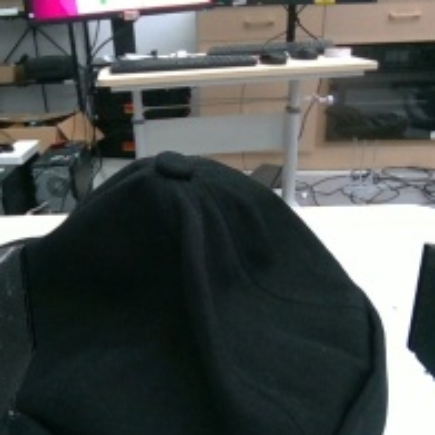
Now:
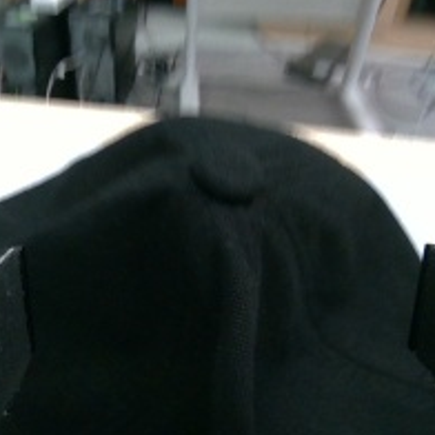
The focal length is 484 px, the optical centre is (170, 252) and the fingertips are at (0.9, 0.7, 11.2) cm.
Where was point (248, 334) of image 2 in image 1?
[200, 261]
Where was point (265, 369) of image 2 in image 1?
[219, 292]
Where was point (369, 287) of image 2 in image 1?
[284, 252]
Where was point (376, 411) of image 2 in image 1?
[298, 320]
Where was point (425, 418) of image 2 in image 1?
[329, 320]
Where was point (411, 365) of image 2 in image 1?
[319, 296]
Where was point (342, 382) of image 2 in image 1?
[274, 307]
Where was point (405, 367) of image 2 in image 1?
[315, 299]
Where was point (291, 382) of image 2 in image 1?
[239, 304]
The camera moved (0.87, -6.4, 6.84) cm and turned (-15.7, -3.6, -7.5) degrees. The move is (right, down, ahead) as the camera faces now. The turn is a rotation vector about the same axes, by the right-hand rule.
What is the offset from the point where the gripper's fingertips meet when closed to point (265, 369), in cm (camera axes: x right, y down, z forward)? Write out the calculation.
Same point in image 1: (219, 292)
Lens distortion: small
Without the rotation = (219, 292) rotated by (15.7, 3.6, 7.5) degrees = (254, 167)
Disparity in y = 167 − 369 = -202 px
Pixels from centre = 167 − 252 = -85 px
Depth = (focal length × move down − pixels from centre × move ahead) ÷ disparity = (484 × (-6.4) − (-85) × 6.84) ÷ (-202) = (-3097.6 − (-581.4)) ÷ (-202) = -2516.2 ÷ (-202) = 12.5 cm
Right of the camera = (x − centre x) × depth ÷ focal length = (265 − 170) × 12.5 ÷ 484 = 2.5 cm
Down from the camera = (y − centre y) × depth ÷ focal length = (369 − 252) × 12.5 ÷ 484 = 3.0 cm
From the fingertips = (right, down, depth) − fingertips = (2.5, 3.0, 12.5) − (0.9, 0.7, 11.2) = (1.6, 2.3, 1.3) cm
Between the fingers? no
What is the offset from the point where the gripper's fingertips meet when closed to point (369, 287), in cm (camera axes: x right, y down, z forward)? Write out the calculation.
Same point in image 1: (284, 252)
Lens distortion: small
Without the rotation = (284, 252) rotated by (15.7, 3.6, 7.5) degrees = (329, 133)
Disparity in y = 133 − 287 = -154 px
Pixels from centre = 133 − 252 = -119 px
Depth = (focal length × move down − pixels from centre × move ahead) ÷ disparity = (484 × (-6.4) − (-119) × 6.84) ÷ (-154) = (-3097.6 − (-813.96)) ÷ (-154) = -2283.64 ÷ (-154) = 14.8 cm
Right of the camera = (x − centre x) × depth ÷ focal length = (369 − 170) × 14.8 ÷ 484 = 6.1 cm
Down from the camera = (y − centre y) × depth ÷ focal length = (287 − 252) × 14.8 ÷ 484 = 1.1 cm
From the fingertips = (right, down, depth) − fingertips = (6.1, 1.1, 14.8) − (0.9, 0.7, 11.2) = (5.2, 0.4, 3.6) cm
Between the fingers? no
